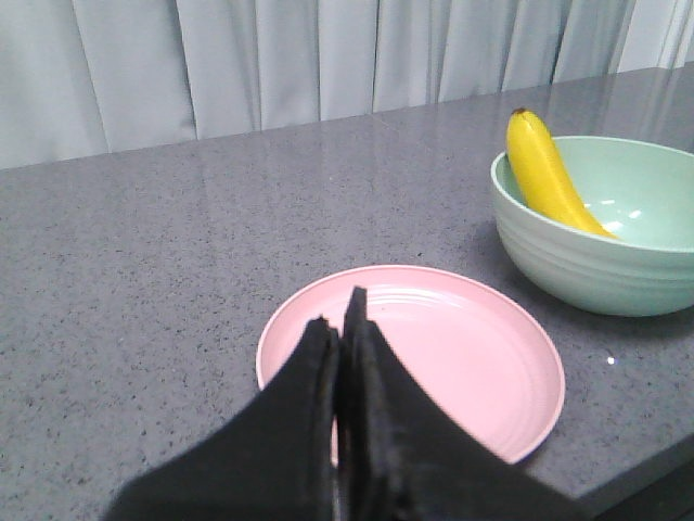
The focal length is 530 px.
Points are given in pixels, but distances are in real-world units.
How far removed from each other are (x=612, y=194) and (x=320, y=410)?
0.49 m

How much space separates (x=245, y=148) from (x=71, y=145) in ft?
0.72

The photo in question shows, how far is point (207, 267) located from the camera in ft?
1.58

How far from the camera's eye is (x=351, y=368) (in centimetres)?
10.7

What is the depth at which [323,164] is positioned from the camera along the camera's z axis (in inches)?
26.85

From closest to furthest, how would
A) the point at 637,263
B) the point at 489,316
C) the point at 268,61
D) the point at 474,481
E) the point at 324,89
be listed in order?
the point at 474,481, the point at 637,263, the point at 489,316, the point at 268,61, the point at 324,89

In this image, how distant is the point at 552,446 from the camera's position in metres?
0.32

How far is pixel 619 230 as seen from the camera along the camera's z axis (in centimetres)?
48.9

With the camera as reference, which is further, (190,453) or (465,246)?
(465,246)

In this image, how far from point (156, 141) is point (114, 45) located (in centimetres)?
13.2

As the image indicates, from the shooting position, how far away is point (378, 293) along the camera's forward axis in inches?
16.78

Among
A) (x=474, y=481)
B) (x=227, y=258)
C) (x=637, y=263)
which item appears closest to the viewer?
(x=474, y=481)

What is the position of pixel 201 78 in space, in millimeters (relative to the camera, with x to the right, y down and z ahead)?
(-196, -210, 712)

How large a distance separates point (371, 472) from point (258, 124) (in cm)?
75.5

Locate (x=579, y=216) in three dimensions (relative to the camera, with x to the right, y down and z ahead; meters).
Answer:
(0.187, -0.016, 0.433)

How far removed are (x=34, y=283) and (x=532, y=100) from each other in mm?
789

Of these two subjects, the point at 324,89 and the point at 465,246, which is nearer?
the point at 465,246

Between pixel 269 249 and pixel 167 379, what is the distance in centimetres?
17.3

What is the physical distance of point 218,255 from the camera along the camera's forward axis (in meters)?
0.50

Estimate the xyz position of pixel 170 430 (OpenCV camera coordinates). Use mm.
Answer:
(-109, 119, 329)

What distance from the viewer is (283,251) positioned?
0.50m

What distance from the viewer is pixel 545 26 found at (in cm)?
93.2
